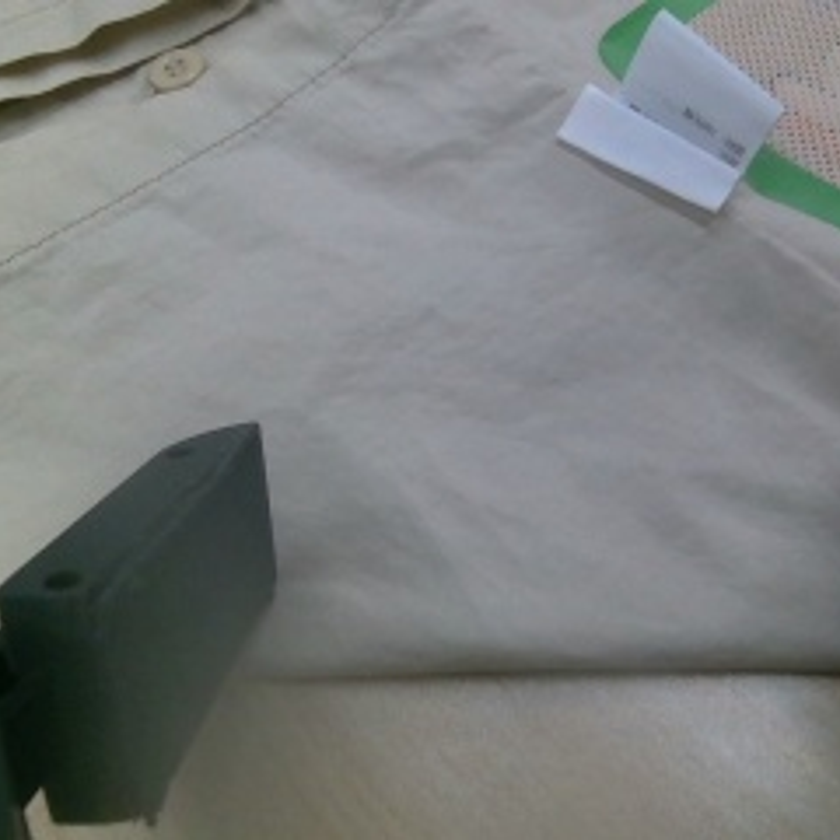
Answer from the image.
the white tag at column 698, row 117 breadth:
0.025 metres
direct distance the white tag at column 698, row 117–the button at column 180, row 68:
0.098 metres
